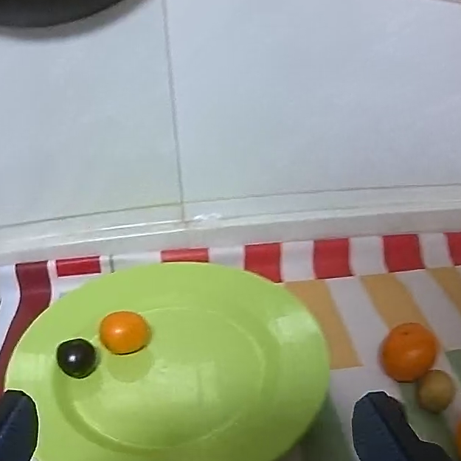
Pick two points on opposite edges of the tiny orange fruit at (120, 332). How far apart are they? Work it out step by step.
Actual size ≈ 3.6 cm
Edge pixels: (99, 332), (150, 332)
Size in pixels = 150 − 99 = 51 px
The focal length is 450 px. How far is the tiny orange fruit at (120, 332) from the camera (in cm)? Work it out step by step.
Depth = focal length × actual size / size in pixels = 450 × 3.6 / 51 = 31.8 cm
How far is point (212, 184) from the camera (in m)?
0.39
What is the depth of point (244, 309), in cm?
34.3
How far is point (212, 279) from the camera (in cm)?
37.1
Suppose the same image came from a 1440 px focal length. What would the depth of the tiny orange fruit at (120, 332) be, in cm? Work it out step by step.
Depth = focal length × actual size / size in pixels = 1440 × 3.6 / 51 = 101.6 cm
